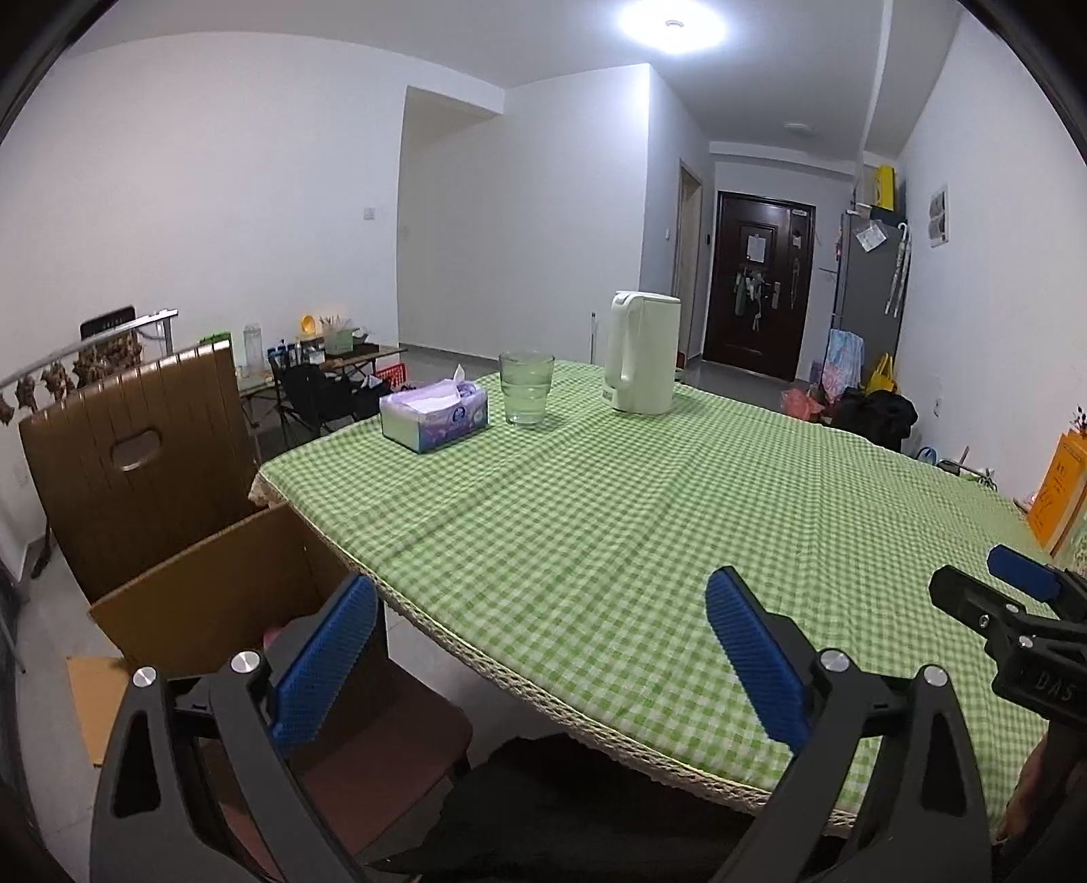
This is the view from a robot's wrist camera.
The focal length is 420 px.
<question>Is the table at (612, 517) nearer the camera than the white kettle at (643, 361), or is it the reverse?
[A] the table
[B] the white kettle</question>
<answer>[A]</answer>
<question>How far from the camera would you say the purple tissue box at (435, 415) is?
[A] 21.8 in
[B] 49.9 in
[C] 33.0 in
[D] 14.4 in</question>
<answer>[A]</answer>
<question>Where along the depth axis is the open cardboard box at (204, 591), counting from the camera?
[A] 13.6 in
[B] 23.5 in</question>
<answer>[A]</answer>
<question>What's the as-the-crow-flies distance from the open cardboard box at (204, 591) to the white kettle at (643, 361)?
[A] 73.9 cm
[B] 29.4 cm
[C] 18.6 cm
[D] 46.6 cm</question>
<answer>[A]</answer>
